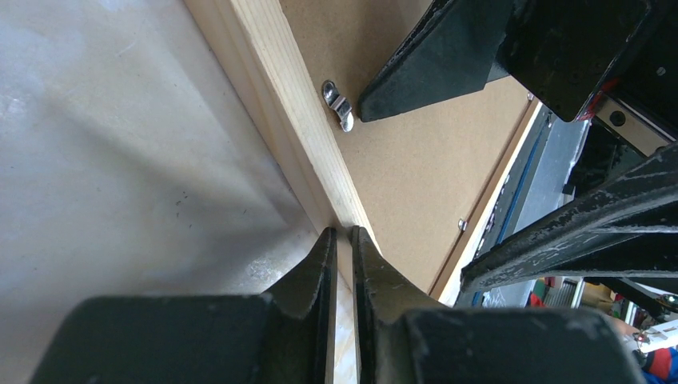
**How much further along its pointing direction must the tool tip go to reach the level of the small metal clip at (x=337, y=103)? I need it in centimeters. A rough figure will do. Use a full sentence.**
The small metal clip at (x=337, y=103) lies ahead of the gripper tips, along the gripper axis, by 4 cm.

